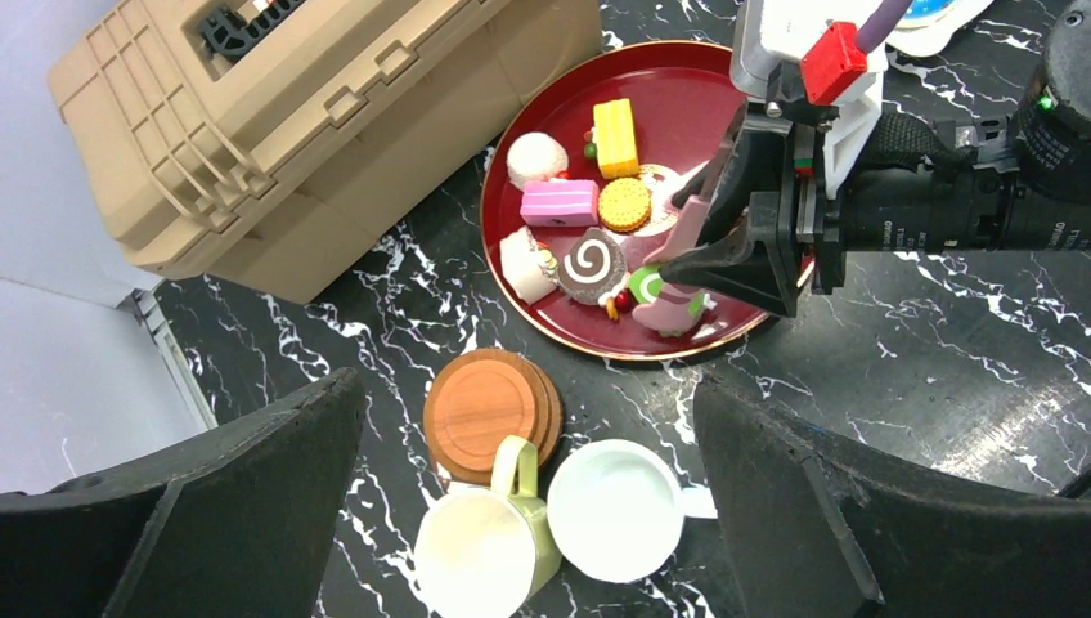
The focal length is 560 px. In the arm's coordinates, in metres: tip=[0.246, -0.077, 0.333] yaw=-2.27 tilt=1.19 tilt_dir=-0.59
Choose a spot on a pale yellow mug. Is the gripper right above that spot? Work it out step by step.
Pale yellow mug: pixel (486, 554)
Going straight down, the gripper lands at: (626, 443)
Error right in the image ≈ -0.090 m
Error up in the image ≈ -0.069 m
Image right, in the arm's axes = (cos(yaw), sin(yaw)) = (cos(-2.27), sin(-2.27)) = (-0.644, -0.765)
Image up, in the arm's axes = (-sin(yaw), cos(yaw)) = (0.765, -0.644)
Move = error right × image right + error up × image up = -0.090 × (-0.644, -0.765) + (-0.069) × (0.765, -0.644) = (0.005, 0.113) m
Target = tip + move = (0.246, -0.077) + (0.005, 0.113) = (0.251, 0.036) m
Length of the move = √(0.005² + 0.113²) = 0.113 m
Lined up (within 0.02 m)? 0.113 ≥ 0.02, so no
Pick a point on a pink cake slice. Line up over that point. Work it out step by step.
Pink cake slice: pixel (559, 200)
Going straight down, the gripper lands at: (626, 443)
Error right in the image ≈ -0.056 m
Error up in the image ≈ 0.214 m
Image right, in the arm's axes = (cos(yaw), sin(yaw)) = (cos(-2.27), sin(-2.27)) = (-0.644, -0.765)
Image up, in the arm's axes = (-sin(yaw), cos(yaw)) = (0.765, -0.644)
Move = error right × image right + error up × image up = -0.056 × (-0.644, -0.765) + 0.214 × (0.765, -0.644) = (0.200, -0.095) m
Target = tip + move = (0.246, -0.077) + (0.200, -0.095) = (0.446, -0.172) m
Length of the move = √(0.200² + (-0.095)²) = 0.221 m
Lined up before moving (within 0.02 m)? 0.221 ≥ 0.02, so no
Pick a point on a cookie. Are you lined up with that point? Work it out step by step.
Cookie: pixel (627, 196)
Going straight down, the gripper lands at: (626, 443)
Error right in the image ≈ 0.002 m
Error up in the image ≈ 0.218 m
Image right, in the arm's axes = (cos(yaw), sin(yaw)) = (cos(-2.27), sin(-2.27)) = (-0.644, -0.765)
Image up, in the arm's axes = (-sin(yaw), cos(yaw)) = (0.765, -0.644)
Move = error right × image right + error up × image up = 0.002 × (-0.644, -0.765) + 0.218 × (0.765, -0.644) = (0.165, -0.142) m
Target = tip + move = (0.246, -0.077) + (0.165, -0.142) = (0.411, -0.219) m
Length of the move = √(0.165² + (-0.142)²) = 0.218 m
Lined up (within 0.02 m)? 0.218 ≥ 0.02, so no
